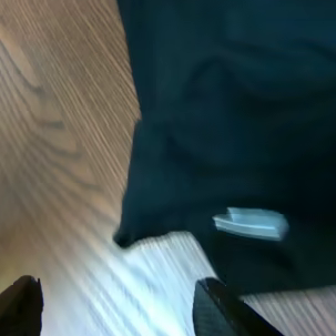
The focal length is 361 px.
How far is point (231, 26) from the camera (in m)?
0.214
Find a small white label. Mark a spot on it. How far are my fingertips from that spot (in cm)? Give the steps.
Where the fingertips would meet: pixel (115, 295), depth ≈ 9.5 cm
Small white label: pixel (250, 223), depth ≈ 20.3 cm
Ahead = object depth - fingertip depth = 20.3 - 9.5 = 10.8 cm
Right of the fingertips ≈ 7.6 cm
Down from the fingertips ≈ -0.1 cm
Distance = sqrt(ahead^2 + right^2 + down^2) = sqrt(10.8^2 + 7.6^2 + (-0.1)^2) = 13.2 cm
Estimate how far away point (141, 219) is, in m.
0.239
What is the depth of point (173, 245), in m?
0.231
